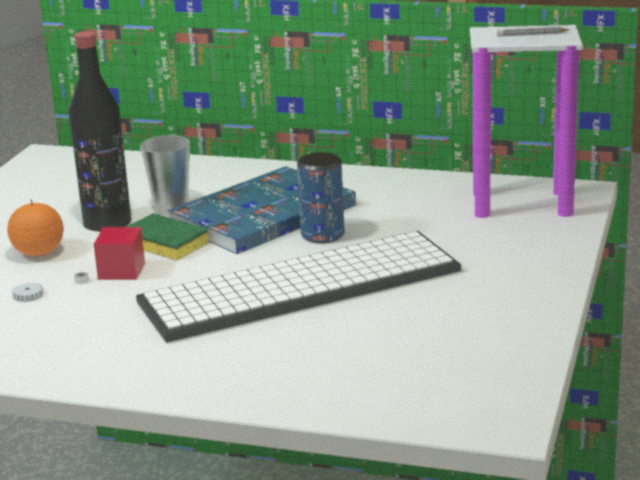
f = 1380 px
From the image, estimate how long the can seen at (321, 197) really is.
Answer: About 0.13 m, I think.
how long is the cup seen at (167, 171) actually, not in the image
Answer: I make the cup seen at (167, 171) about 0.13 m.
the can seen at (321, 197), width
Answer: Something like 0.06 m.
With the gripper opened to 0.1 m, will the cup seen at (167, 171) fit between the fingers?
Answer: Yes.
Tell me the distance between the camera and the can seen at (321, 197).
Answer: That's 2.00 m.
